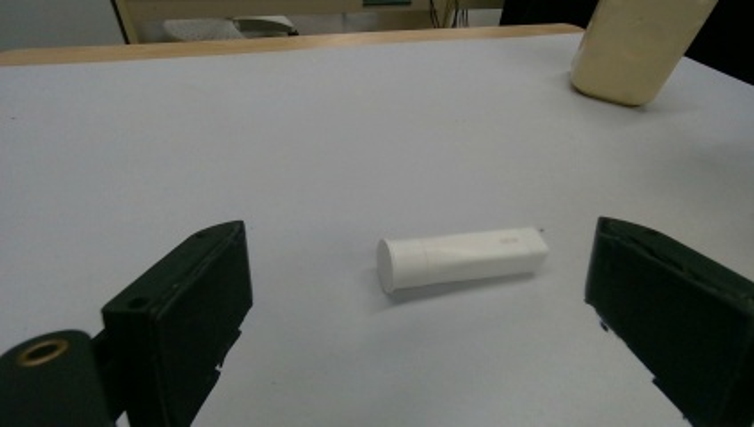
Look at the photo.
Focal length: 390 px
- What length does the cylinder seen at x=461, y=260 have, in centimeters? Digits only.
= 9
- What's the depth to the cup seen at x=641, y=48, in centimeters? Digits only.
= 35
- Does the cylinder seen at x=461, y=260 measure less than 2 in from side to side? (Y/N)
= Y
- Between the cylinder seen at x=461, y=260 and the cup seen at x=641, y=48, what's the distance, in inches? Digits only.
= 12
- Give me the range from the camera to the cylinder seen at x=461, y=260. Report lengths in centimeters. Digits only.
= 19
